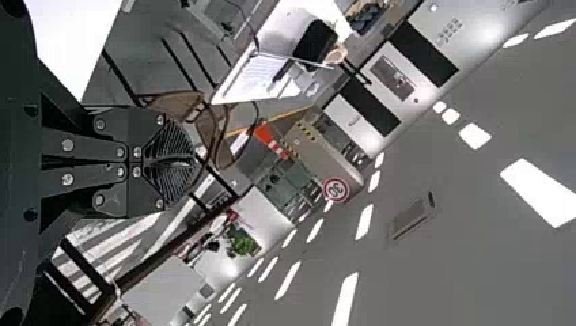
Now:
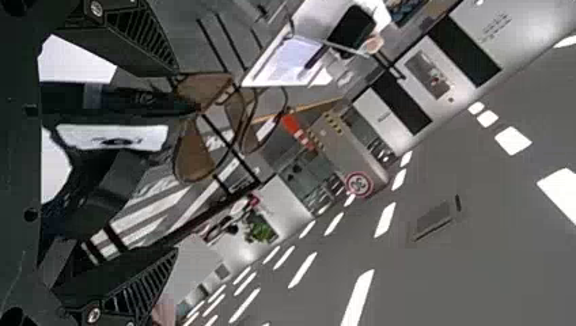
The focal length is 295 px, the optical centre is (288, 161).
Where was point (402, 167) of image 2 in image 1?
[377, 169]
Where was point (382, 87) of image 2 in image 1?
[350, 93]
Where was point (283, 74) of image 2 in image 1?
[252, 88]
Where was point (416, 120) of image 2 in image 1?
[385, 122]
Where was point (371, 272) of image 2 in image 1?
[355, 274]
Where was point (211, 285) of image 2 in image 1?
[195, 306]
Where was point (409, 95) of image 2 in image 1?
[376, 99]
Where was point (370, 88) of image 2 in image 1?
[338, 95]
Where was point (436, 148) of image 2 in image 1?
[406, 148]
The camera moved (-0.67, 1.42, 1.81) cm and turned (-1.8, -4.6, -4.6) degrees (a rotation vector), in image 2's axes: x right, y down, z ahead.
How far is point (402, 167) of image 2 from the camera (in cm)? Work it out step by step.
In image 1: (377, 169)
Lens distortion: small
With the camera's turn undone = (377, 169) rotated by (1.8, 4.6, 4.6) degrees = (403, 168)
Shift in x = 403 - 402 = 1 px, too small to triangulate
Depth ≈ 836.0 cm
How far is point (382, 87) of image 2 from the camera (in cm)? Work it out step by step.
In image 1: (350, 93)
Lens distortion: small
With the camera's turn undone = (350, 93) rotated by (1.8, 4.6, 4.6) degrees = (382, 88)
Shift in y = 88 - 87 = 1 px, too small to triangulate
Depth ≈ 959.0 cm
